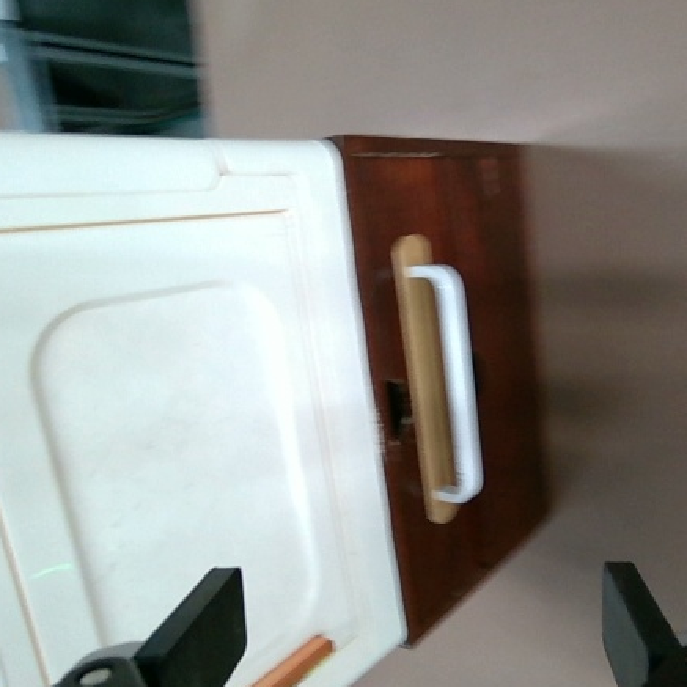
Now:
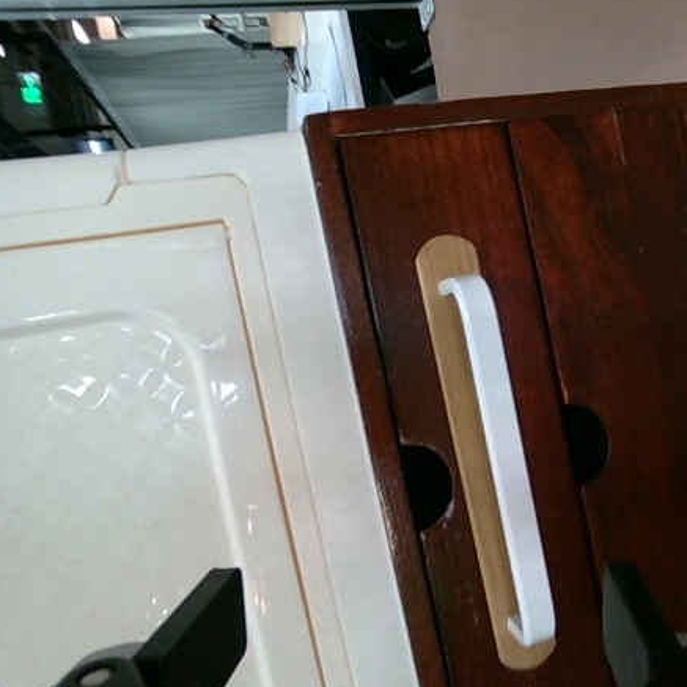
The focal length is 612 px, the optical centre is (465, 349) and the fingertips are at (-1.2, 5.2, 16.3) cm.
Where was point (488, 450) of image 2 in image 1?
[451, 386]
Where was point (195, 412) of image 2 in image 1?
[266, 359]
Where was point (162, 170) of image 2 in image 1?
[246, 165]
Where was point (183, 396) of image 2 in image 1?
[259, 347]
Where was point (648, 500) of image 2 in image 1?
[499, 411]
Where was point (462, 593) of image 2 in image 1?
[411, 477]
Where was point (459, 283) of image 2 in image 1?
[434, 271]
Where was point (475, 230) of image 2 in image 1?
[425, 231]
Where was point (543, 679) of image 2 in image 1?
[450, 528]
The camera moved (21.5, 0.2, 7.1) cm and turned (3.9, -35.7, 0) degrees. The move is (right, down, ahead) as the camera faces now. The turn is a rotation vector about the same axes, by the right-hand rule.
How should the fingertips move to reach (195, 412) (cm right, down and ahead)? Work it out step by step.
Same point in image 1: (266, 359)
Lens distortion: small
Without the rotation = (266, 359) rotated by (-3.9, 35.7, 0) degrees = (660, 402)
Disparity in x = 660 - 195 = 465 px
Pixels from centre = 660 - 465 = 195 px
Depth = (focal length · move right - pixels from centre · move ahead) / disparity = (612 · 21.5 - 195 · 7.1) / 465 = (13158 - 1384.5) / 465 = 11773.5 / 465 = 25.3 cm
Right of the camera = (x - centre x) · depth / focal length = (195 - 465) · 25.3 / 612 = -11.2 cm
Down from the camera = (y - centre y) · depth / focal length = (412 - 349) · 25.3 / 612 = 2.6 cm
From the fingertips = (right, down, depth) - fingertips = (-11.2, 2.6, 25.3) - (-1.2, 5.2, 16.3) = (-10.0, -2.6, 9.0) cm
Between the fingers? no
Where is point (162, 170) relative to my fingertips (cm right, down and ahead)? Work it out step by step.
Same point in image 1: (246, 165)
Lens distortion: small
Without the rotation = (246, 165) rotated by (-3.9, 35.7, 0) degrees = (641, 214)
Disparity in x = 641 - 162 = 479 px
Pixels from centre = 641 - 465 = 176 px
Depth = (focal length · move right - pixels from centre · move ahead) / disparity = (612 · 21.5 - 176 · 7.1) / 479 = (13158 - 1249.6) / 479 = 11908.4 / 479 = 24.9 cm
Right of the camera = (x - centre x) · depth / focal length = (162 - 465) · 24.9 / 612 = -12.3 cm
Down from the camera = (y - centre y) · depth / focal length = (170 - 349) · 24.9 / 612 = -7.3 cm
From the fingertips = (right, down, depth) - fingertips = (-12.3, -7.3, 24.9) - (-1.2, 5.2, 16.3) = (-11.1, -12.5, 8.6) cm
Between the fingers? no
